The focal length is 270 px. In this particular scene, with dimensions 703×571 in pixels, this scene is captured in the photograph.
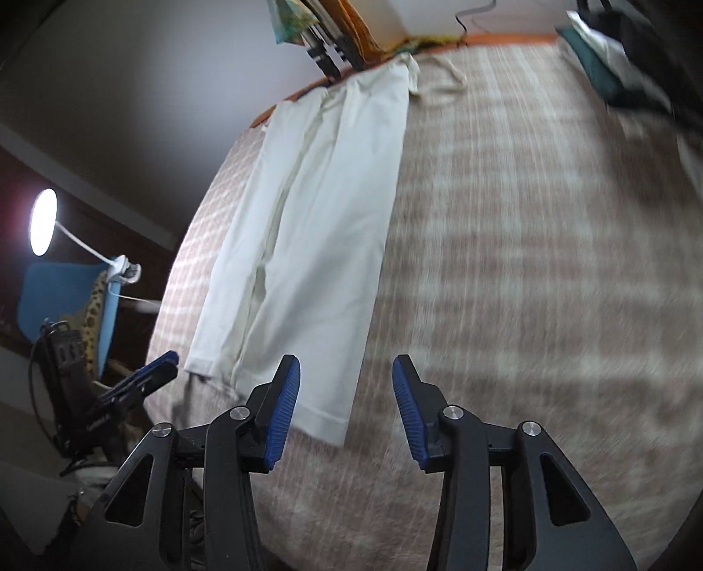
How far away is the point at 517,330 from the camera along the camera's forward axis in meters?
0.114

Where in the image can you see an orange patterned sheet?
(505, 39)

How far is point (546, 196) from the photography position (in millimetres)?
125

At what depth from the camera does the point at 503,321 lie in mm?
120

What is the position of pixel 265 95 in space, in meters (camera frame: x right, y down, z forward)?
(-0.176, -0.423, 0.453)

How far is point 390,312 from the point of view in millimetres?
155

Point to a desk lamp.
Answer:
[42,216]

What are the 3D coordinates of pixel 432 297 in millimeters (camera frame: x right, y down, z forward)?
(47, 3, 145)

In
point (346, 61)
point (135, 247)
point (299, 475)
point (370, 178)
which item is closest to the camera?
point (299, 475)

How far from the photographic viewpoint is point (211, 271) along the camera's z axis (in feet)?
0.985

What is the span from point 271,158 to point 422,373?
31.0cm

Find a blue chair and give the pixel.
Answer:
(66, 298)

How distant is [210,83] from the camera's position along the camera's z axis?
41.3 centimetres

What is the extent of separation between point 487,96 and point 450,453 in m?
0.270

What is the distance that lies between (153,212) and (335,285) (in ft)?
4.959

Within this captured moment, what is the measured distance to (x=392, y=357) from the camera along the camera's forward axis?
14.4cm

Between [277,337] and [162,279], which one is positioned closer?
[277,337]

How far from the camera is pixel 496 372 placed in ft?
0.370

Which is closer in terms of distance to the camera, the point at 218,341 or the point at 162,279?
the point at 218,341

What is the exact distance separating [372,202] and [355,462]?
172 millimetres
